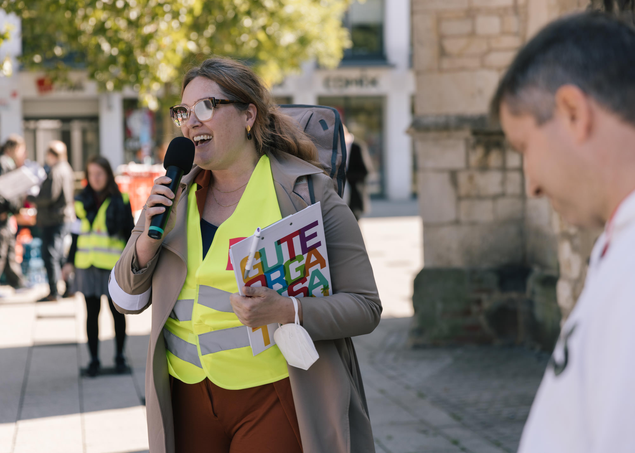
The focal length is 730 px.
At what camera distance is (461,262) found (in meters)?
7.12

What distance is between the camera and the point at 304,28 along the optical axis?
17828 millimetres

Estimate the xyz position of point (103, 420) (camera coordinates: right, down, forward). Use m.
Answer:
(-1.52, 1.38, 5.20)

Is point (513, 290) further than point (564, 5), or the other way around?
point (513, 290)

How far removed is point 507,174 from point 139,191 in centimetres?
901

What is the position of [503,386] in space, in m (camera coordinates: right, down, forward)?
(1.50, 1.29, 5.90)

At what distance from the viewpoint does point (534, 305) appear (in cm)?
697

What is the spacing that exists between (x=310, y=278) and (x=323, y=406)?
15.6 inches

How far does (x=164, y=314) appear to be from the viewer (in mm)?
2336

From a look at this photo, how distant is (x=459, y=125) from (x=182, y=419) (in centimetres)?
516

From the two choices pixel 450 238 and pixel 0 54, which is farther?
pixel 0 54

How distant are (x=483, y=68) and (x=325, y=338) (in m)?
5.43

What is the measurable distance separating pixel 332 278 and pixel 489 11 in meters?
5.46

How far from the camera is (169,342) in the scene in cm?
243

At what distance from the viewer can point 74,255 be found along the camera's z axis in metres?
6.85

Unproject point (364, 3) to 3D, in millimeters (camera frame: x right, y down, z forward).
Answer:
(1794, -8617, 28234)

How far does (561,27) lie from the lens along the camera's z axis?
1090mm

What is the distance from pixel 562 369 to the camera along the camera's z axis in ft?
3.08

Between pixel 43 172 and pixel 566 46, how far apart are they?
33.7ft

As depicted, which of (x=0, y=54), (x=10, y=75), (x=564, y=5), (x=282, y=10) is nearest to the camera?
(x=564, y=5)

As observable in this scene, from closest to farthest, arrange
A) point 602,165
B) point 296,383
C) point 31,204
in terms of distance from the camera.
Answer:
1. point 602,165
2. point 296,383
3. point 31,204

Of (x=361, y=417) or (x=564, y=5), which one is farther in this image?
(x=564, y=5)

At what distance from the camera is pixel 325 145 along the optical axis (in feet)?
8.77
